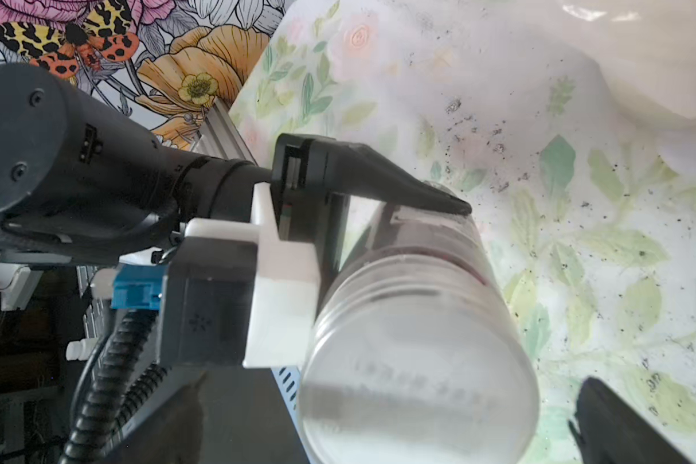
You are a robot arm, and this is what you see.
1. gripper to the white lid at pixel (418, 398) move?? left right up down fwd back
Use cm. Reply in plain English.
It needs 0.7 centimeters right, 0.3 centimeters down and 0.2 centimeters forward.
